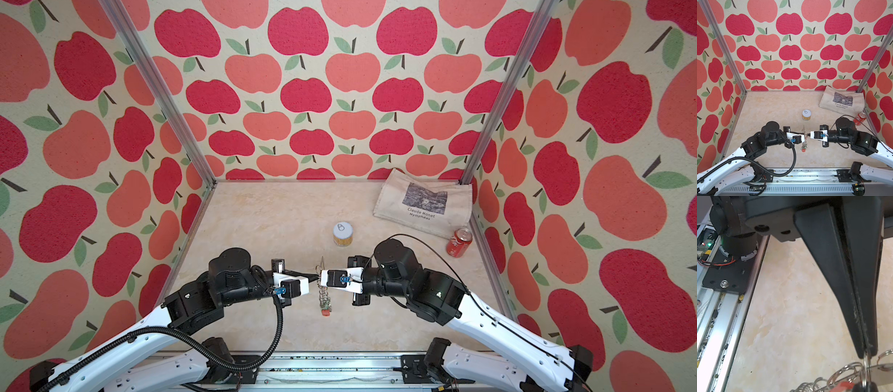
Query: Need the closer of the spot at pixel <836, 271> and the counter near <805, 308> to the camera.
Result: spot at pixel <836, 271>
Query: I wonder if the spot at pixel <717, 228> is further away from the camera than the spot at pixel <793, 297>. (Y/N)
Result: N
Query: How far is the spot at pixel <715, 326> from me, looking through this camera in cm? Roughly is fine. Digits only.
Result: 41
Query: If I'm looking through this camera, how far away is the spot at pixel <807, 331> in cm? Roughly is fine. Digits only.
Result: 43
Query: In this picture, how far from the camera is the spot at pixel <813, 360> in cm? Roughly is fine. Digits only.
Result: 40
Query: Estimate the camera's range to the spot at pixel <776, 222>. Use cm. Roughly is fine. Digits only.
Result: 12
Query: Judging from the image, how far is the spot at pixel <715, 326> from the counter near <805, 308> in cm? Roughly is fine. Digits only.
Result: 15
